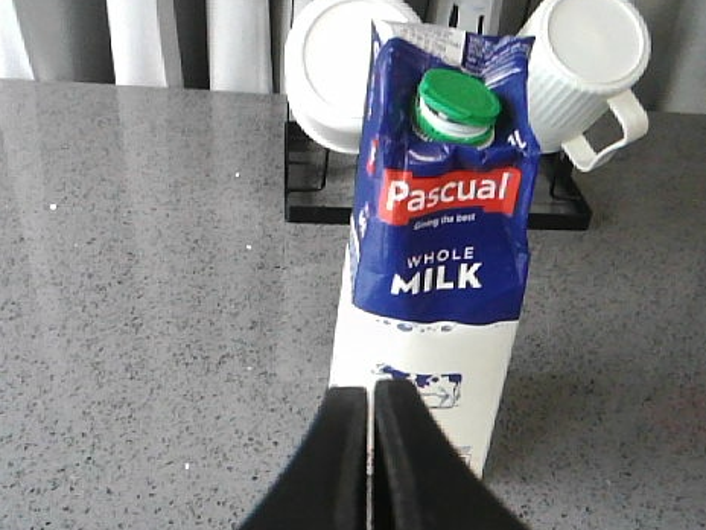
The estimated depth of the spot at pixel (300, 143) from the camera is 608 mm.
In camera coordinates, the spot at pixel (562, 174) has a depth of 580 mm.
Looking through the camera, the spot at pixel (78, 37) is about 670 mm away.
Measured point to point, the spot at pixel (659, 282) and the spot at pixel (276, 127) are 330 mm apart.
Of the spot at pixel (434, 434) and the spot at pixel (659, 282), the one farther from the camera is the spot at pixel (659, 282).
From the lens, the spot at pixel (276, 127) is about 632 mm away.
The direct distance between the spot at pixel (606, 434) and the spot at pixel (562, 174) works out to 252 mm.
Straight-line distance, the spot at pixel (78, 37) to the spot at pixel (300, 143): 233 mm.
